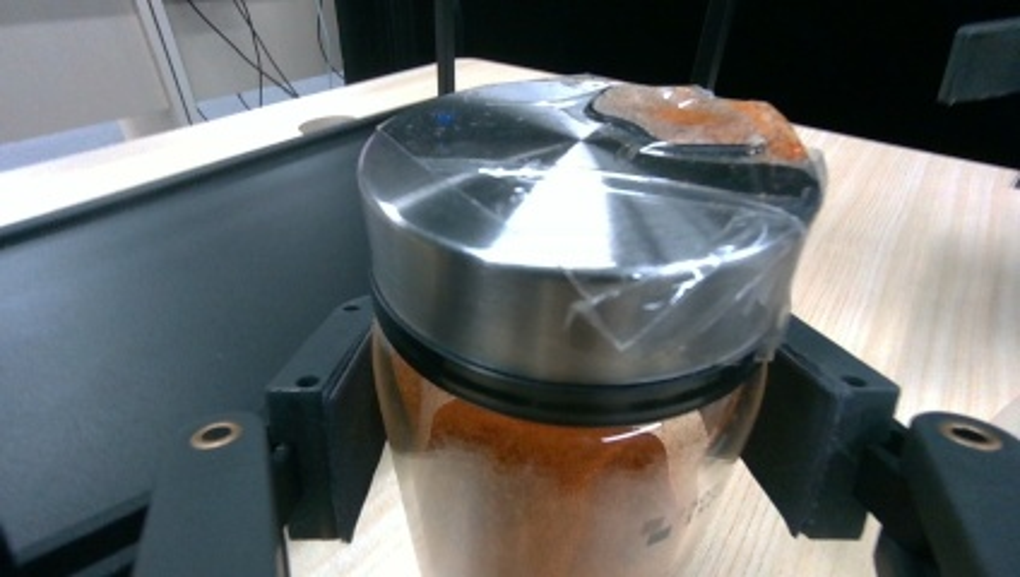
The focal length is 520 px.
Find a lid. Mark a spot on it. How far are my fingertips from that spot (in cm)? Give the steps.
Where the fingertips would meet: at (554, 323), depth ≈ 11.4 cm
Lid: at (590, 207), depth ≈ 6.0 cm
Forward = object depth − fingertip depth = 6.0 − 11.4 = -5.4 cm
Right of the fingertips ≈ 0.0 cm
Down from the fingertips ≈ -1.7 cm
Total distance = √(forward² + right² + down²) = √((-5.4)² + 0.0² + (-1.7)²) = 5.7 cm
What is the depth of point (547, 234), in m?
0.06
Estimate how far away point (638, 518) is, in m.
0.07
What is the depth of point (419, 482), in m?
0.08
